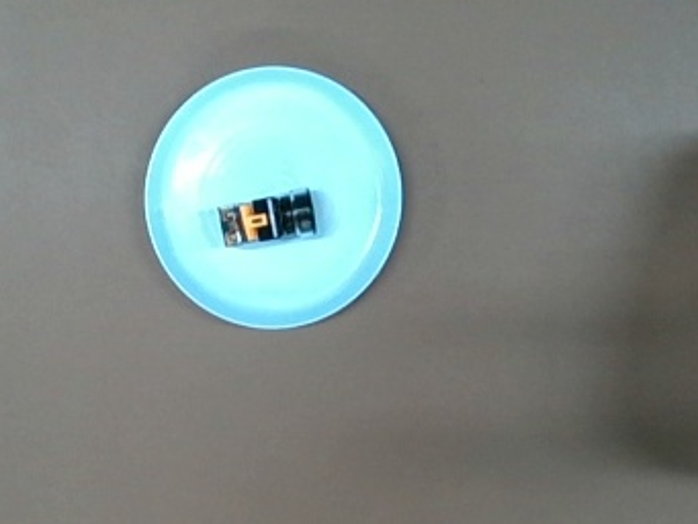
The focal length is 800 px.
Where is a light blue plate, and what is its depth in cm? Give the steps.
Pixel: (269, 129)
Edges: (273, 66), (273, 328)
Span in the image = 328 - 66 = 262 px
Physical span ≈ 18.6 cm
Depth = focal length * physical span / span in the image = 800 * 18.6 / 262 = 56.8 cm
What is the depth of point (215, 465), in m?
0.628
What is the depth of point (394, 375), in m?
0.608
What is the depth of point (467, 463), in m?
0.618
